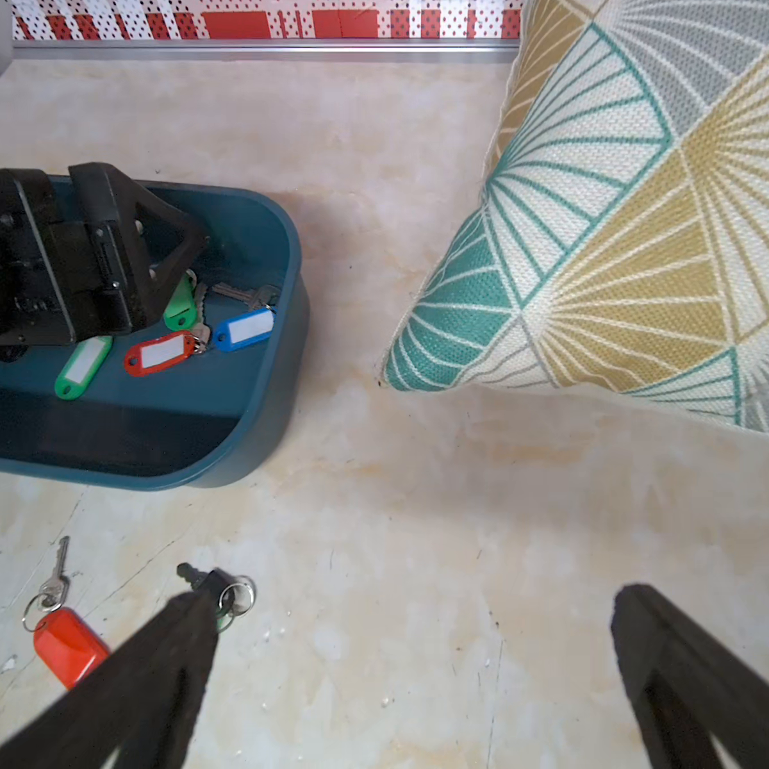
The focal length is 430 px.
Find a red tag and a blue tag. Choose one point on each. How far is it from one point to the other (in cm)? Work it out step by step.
Red tag: pixel (151, 356), depth ≈ 28.6 cm
Blue tag: pixel (249, 327), depth ≈ 29.1 cm
Offset across the image ≈ 6.6 cm
Depth offset = 29.1 − 28.6 = 0.5 cm
Distance = √(offset across the image² + depth offset²) = √(6.6² + 0.5²) = 6.6 cm
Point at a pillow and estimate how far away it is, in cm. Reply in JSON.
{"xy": [736, 244], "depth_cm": 15.2}
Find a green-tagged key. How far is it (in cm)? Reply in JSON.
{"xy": [70, 380], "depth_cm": 28.3}
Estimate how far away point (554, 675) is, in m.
0.215
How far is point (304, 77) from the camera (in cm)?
39.3
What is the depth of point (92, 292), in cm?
19.0
